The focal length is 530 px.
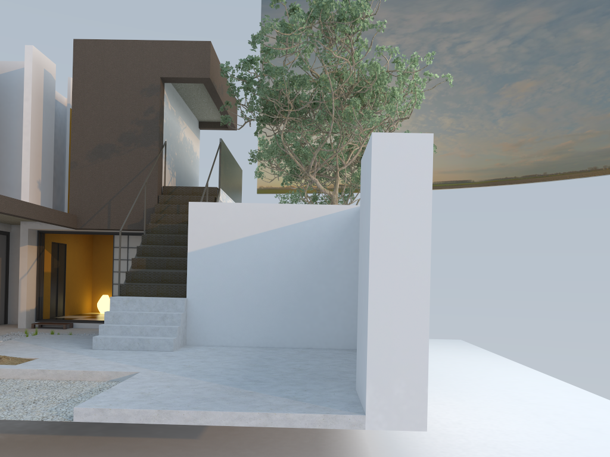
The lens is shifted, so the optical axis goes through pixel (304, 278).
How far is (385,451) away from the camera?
18.5 feet

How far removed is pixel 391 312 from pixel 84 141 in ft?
28.1

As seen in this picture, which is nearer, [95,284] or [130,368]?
[130,368]

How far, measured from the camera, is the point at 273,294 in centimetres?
821

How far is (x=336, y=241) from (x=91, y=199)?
17.4ft

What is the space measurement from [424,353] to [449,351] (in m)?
10.4

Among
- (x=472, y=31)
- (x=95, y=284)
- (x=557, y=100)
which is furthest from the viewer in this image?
(x=472, y=31)

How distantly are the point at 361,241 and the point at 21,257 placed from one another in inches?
340

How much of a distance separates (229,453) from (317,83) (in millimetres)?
6300

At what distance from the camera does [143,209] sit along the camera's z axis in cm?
1039

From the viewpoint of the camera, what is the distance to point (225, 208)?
27.0 ft

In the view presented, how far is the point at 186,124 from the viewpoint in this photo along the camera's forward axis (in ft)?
41.3

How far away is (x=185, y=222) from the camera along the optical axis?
32.5ft

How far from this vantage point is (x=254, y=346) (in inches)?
323

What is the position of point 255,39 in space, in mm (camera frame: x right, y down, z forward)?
(-730, -3505, 7718)

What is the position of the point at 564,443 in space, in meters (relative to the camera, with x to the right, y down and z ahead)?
(3.00, 1.91, 6.07)

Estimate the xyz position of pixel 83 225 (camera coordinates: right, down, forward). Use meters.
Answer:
(-4.39, -1.04, 10.42)

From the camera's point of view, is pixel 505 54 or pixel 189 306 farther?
pixel 505 54

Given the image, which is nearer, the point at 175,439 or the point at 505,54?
the point at 175,439

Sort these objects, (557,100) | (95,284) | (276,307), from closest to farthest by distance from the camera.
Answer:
(276,307) < (95,284) < (557,100)

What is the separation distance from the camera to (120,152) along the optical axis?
1041cm

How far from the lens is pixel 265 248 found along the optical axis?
26.9 feet

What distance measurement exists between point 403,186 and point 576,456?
3676 millimetres
